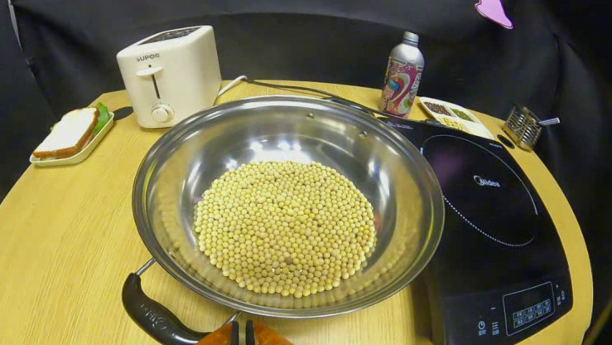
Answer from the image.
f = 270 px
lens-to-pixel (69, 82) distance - 448 mm
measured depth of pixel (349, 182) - 262 mm
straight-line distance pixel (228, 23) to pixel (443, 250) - 635 mm
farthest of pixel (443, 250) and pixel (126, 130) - pixel (126, 130)
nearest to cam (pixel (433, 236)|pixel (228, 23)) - pixel (433, 236)
